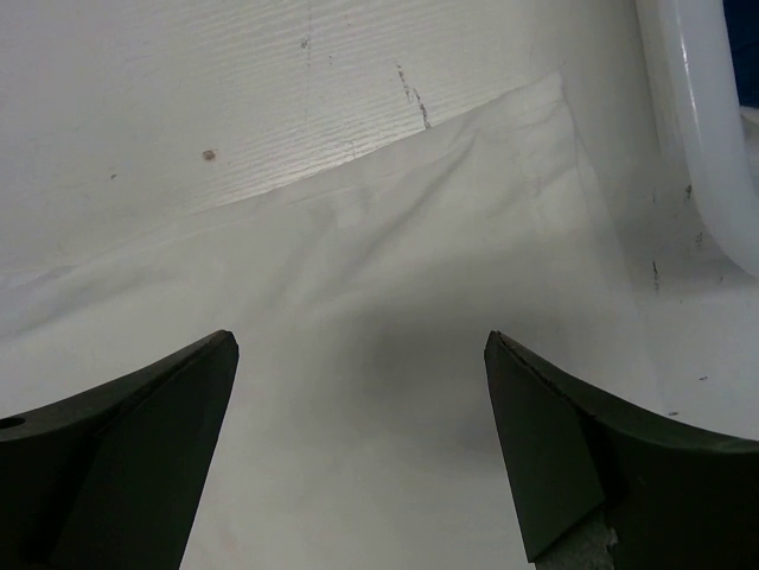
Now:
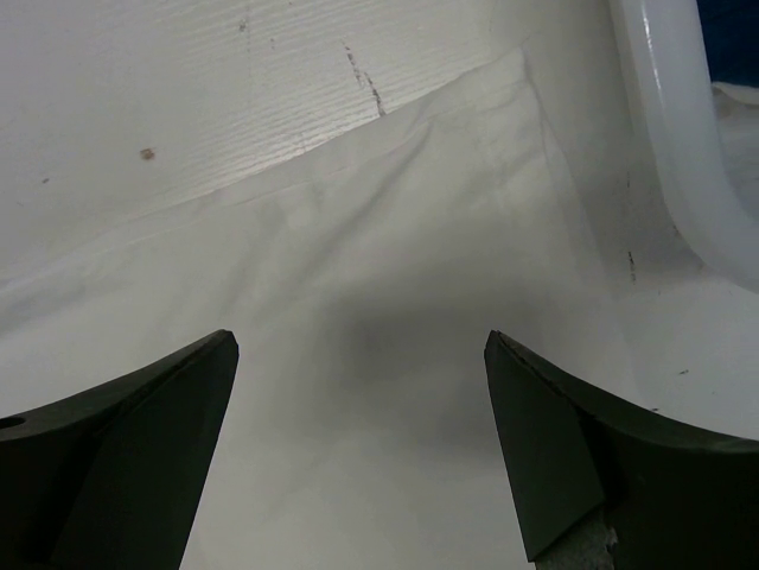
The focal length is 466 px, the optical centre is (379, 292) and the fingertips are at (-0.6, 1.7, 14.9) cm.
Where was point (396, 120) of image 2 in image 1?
[442, 132]
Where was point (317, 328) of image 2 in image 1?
[355, 325]
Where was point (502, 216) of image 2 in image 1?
[535, 224]
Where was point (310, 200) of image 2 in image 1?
[359, 201]
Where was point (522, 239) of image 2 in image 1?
[553, 247]
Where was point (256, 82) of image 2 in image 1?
[314, 94]
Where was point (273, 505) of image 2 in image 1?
[289, 504]
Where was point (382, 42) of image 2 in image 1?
[431, 62]
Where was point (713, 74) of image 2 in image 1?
[740, 94]
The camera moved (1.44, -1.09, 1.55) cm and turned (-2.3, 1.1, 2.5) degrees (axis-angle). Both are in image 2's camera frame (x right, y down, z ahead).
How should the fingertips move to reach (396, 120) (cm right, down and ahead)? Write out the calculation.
Match in image 1: (442, 132)
Lens distortion: small
Corrected for the turn = (442, 132) rotated by (2.3, -1.1, -2.5) degrees = (426, 109)
Shift in x = 426 − 396 = 30 px
Pixels from centre = 426 − 379 = 47 px
Depth = (focal length × move right − pixels from centre × move ahead) ÷ shift = (466 × 1.44 − 47 × 1.55) ÷ 30 = (671.04 − 72.85) ÷ 30 = 598.19 ÷ 30 = 19.9 cm
Right of the camera = (x − centre x) × depth ÷ focal length = (396 − 379) × 19.9 ÷ 466 = 0.7 cm
Down from the camera = (y − centre y) × depth ÷ focal length = (120 − 292) × 19.9 ÷ 466 = -7.3 cm
Offset = (right, down, depth) − fingertips = (0.7, -7.3, 19.9) − (-0.6, 1.7, 14.9) = (1.3, -9.0, 5.0) cm
Between the fingers? no
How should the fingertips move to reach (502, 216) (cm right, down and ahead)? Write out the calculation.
Match in image 1: (535, 224)
Lens distortion: small
Corrected for the turn = (535, 224) rotated by (2.3, -1.1, -2.5) degrees = (523, 199)
Shift in x = 523 − 502 = 21 px
Pixels from centre = 523 − 379 = 144 px
Depth = (focal length × move right − pixels from centre × move ahead) ÷ shift = (466 × 1.44 − 144 × 1.55) ÷ 21 = (671.04 − 223.2) ÷ 21 = 447.84 ÷ 21 = 21.3 cm
Right of the camera = (x − centre x) × depth ÷ focal length = (502 − 379) × 21.3 ÷ 466 = 5.6 cm
Down from the camera = (y − centre y) × depth ÷ focal length = (216 − 292) × 21.3 ÷ 466 = -3.5 cm
Offset = (right, down, depth) − fingertips = (5.6, -3.5, 21.3) − (-0.6, 1.7, 14.9) = (6.2, -5.2, 6.4) cm
Between the fingers? no
